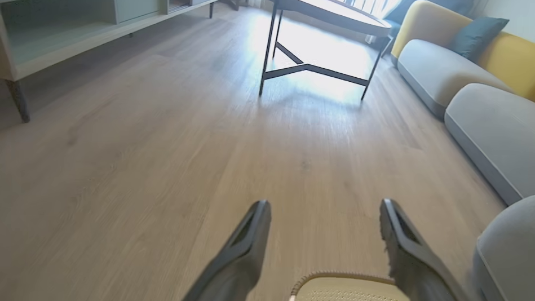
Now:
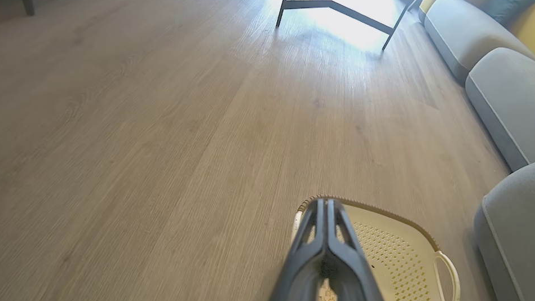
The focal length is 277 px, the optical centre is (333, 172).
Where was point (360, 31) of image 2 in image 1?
[338, 85]
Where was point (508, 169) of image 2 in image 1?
[500, 199]
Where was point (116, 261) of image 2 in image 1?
out of view
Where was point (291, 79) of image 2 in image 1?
[277, 145]
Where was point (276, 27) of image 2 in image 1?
[259, 96]
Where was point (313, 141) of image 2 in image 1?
[304, 205]
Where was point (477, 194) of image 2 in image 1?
[474, 231]
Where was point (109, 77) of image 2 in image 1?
[102, 173]
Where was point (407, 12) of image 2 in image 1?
[380, 59]
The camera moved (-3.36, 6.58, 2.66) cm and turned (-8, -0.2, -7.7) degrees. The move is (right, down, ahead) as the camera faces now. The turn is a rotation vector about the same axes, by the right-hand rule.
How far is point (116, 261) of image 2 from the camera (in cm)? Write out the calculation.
In image 1: out of view, so can't triangulate
Estimated depth: about 45.6 cm
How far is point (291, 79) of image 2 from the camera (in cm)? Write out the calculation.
In image 1: (277, 145)
Lens distortion: small
Without the rotation = (277, 145) rotated by (8, 0.2, 7.7) degrees = (283, 98)
Shift in y = 98 - 79 = 19 px
Pixels from centre = 98 - 172 = -74 px
Depth = (focal length * move down - pixels from centre * move ahead) / shift = (277 * 6.58 - (-74) * 2.66) / 19 = (1822.66 - (-196.84)) / 19 = 2019.5 / 19 = 106.3 cm
